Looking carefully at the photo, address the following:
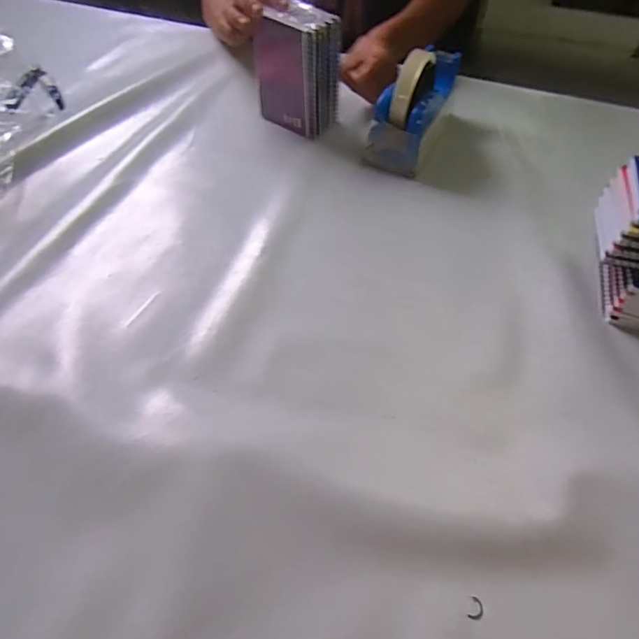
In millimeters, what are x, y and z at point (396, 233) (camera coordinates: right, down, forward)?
(86, -96, 535)

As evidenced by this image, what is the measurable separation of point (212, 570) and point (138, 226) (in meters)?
0.35

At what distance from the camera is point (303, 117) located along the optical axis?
0.60m

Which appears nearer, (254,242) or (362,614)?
(362,614)

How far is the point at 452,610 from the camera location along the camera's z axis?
31.4cm

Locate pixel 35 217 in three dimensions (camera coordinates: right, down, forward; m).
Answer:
(-0.309, -0.111, 0.523)

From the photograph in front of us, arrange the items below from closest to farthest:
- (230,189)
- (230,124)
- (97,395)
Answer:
(97,395) < (230,189) < (230,124)

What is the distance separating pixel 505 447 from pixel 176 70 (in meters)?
0.70

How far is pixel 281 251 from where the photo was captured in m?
0.51

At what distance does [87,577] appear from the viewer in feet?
1.04

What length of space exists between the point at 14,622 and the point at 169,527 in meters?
0.10

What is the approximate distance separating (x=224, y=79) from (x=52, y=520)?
614 mm

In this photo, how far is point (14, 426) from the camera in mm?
372

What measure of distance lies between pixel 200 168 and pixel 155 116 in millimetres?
131

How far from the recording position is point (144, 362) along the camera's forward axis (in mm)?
421

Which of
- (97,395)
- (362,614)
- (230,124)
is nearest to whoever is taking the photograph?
(362,614)

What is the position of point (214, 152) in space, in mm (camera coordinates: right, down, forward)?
(-133, -211, 606)

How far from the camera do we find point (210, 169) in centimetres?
58.3

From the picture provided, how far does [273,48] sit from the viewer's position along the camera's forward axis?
55.8cm

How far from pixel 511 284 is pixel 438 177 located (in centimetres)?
17.8

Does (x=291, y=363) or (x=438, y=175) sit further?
(x=438, y=175)

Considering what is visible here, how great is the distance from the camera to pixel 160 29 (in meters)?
0.80

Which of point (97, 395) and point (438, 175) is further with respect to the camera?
point (438, 175)
